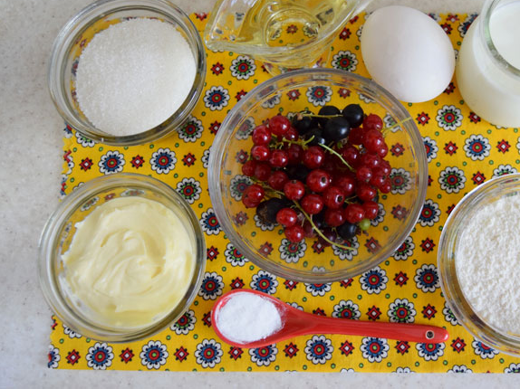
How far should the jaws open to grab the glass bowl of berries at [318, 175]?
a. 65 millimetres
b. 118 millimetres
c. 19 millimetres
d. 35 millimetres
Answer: b.
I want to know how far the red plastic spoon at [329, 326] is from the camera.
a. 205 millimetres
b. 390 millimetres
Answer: b.
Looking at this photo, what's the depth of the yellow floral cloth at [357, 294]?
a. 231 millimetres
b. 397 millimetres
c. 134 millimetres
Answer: b.
